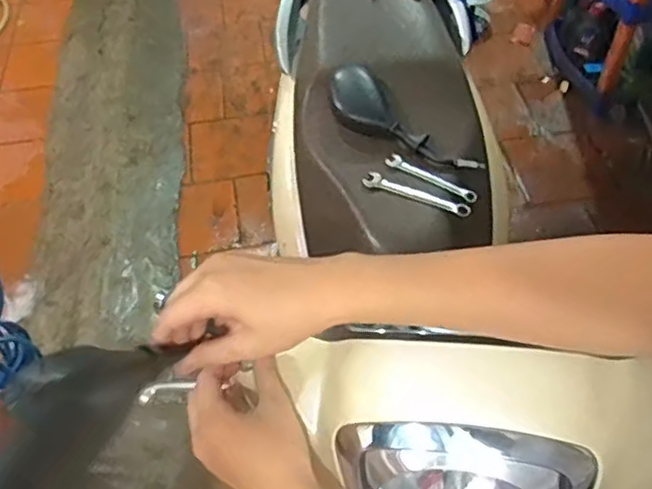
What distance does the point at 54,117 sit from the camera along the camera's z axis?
7.429ft

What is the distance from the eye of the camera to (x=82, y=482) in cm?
142.1

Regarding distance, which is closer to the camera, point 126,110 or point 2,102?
point 126,110

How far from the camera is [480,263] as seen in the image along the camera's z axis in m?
0.438

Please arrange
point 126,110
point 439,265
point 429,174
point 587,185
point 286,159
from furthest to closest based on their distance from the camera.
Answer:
point 126,110 → point 587,185 → point 286,159 → point 429,174 → point 439,265

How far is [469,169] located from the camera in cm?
103.2

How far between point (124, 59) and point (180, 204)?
779mm

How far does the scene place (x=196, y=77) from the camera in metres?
2.487

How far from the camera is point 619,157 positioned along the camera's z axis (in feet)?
6.313

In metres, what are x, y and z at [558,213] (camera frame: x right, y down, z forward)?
(0.702, -0.094, 1.935)

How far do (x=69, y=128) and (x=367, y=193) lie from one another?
5.164ft

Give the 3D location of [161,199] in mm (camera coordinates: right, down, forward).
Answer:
(-532, -145, 2074)

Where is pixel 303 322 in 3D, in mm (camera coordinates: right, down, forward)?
(-16, 55, 453)

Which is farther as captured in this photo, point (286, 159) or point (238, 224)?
point (238, 224)

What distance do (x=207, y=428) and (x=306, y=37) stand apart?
92.0 centimetres

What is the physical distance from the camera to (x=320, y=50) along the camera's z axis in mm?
1197

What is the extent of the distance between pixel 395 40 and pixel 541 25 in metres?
1.489

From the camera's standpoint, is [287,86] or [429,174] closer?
[429,174]

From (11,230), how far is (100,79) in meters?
0.662

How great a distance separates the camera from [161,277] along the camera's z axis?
1.879 m

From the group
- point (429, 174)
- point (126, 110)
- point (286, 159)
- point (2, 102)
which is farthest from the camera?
point (2, 102)

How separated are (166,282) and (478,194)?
113.6 centimetres

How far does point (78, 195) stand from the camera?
2.044 m
